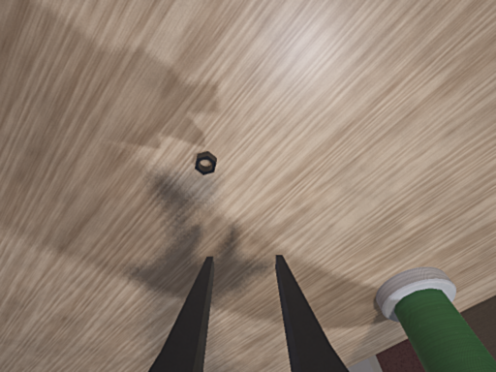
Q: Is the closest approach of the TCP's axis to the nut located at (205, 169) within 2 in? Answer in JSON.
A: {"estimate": true}
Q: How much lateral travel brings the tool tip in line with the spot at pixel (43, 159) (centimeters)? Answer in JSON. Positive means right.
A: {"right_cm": -15.6}
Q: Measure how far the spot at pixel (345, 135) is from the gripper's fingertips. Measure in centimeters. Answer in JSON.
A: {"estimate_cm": 14.7}
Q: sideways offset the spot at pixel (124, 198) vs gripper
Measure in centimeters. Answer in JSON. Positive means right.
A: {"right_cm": -10.4}
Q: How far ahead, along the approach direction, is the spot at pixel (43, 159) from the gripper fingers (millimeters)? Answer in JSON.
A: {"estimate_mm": 108}
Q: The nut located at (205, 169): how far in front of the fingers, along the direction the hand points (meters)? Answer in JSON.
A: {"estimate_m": 0.111}
